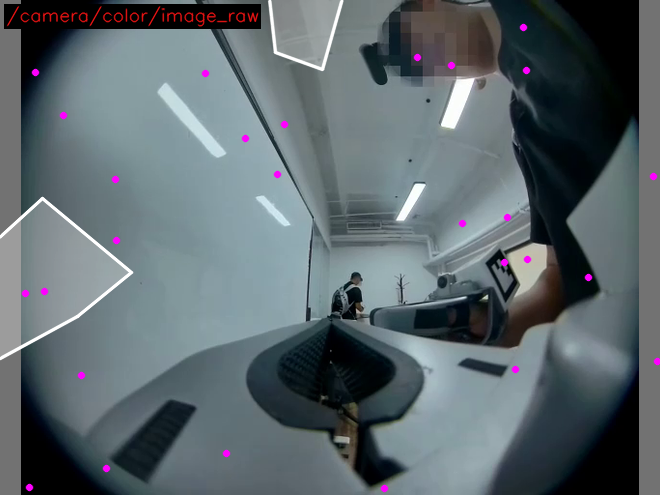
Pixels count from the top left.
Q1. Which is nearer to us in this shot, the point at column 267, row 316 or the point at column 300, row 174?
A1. point at column 267, row 316

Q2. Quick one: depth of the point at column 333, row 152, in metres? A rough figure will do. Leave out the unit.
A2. 2.19

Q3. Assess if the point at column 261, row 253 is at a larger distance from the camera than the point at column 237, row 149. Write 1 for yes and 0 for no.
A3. 1

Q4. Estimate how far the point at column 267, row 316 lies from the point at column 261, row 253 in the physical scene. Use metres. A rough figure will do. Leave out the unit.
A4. 0.21

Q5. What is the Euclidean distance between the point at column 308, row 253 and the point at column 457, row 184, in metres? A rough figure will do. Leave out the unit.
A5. 3.64

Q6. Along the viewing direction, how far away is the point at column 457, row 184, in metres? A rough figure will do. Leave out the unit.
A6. 2.48

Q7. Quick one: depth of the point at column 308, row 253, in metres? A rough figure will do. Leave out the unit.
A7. 0.88

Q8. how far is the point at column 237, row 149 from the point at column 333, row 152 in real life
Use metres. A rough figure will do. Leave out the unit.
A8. 2.35

